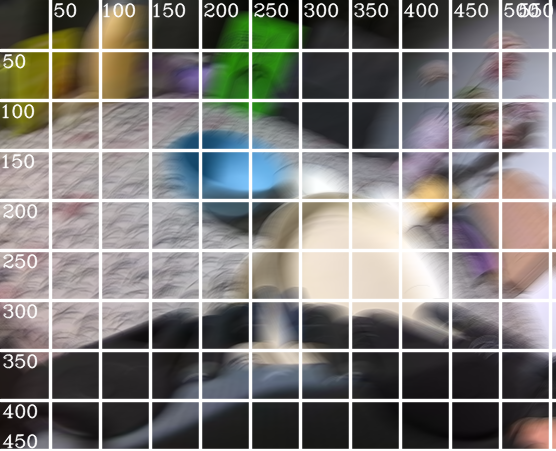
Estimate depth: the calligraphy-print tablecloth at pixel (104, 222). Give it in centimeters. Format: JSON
{"result_cm": 27.4}
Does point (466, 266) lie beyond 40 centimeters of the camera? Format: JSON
{"result": true}
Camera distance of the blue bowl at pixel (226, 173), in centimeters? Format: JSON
{"result_cm": 40.2}
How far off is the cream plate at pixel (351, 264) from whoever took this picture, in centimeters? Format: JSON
{"result_cm": 23.3}
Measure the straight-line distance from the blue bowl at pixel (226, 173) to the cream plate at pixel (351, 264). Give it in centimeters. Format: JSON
{"result_cm": 25.6}
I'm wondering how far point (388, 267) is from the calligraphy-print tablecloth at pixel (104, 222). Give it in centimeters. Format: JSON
{"result_cm": 33.3}
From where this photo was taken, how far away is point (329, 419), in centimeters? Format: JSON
{"result_cm": 4.3}
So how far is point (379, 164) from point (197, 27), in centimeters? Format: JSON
{"result_cm": 302.8}
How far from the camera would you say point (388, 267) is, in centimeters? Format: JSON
{"result_cm": 24.6}
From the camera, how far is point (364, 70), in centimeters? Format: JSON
{"result_cm": 55.8}
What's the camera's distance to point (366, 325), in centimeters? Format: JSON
{"result_cm": 8.8}
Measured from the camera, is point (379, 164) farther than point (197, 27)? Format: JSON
{"result": false}
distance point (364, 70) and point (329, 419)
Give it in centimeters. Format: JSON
{"result_cm": 72.5}
